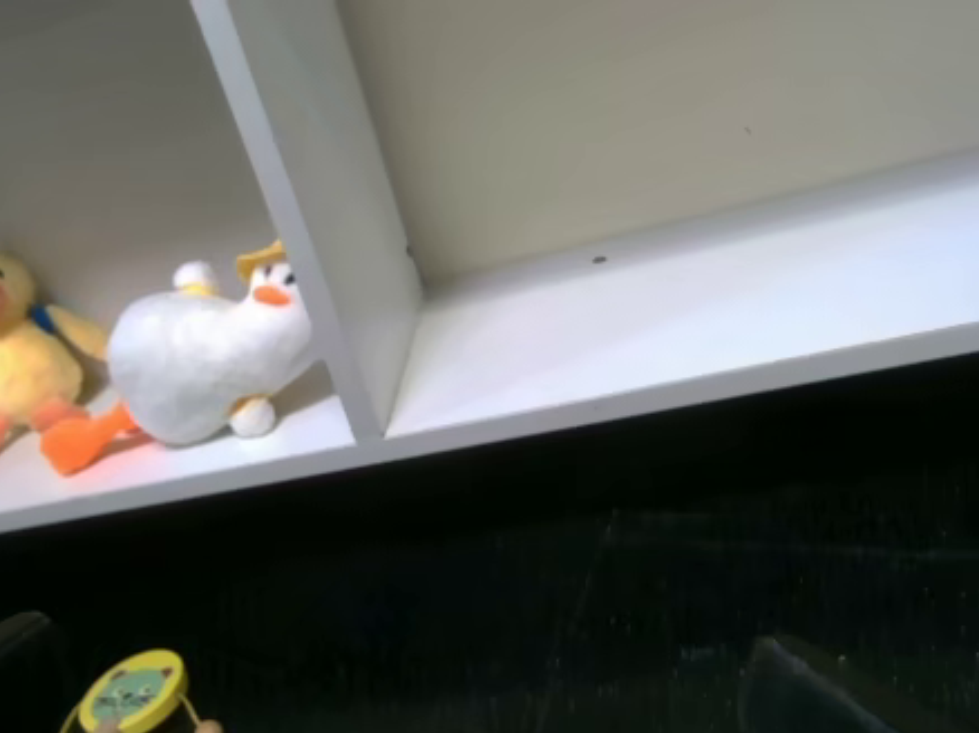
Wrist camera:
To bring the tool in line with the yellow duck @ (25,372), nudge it left.
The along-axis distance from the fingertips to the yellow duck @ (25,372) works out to 325 millimeters.
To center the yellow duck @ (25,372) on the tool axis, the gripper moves 242 millimeters to the left and 117 millimeters down.
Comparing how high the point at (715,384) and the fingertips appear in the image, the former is higher.
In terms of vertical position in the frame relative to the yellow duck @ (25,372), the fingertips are further down.
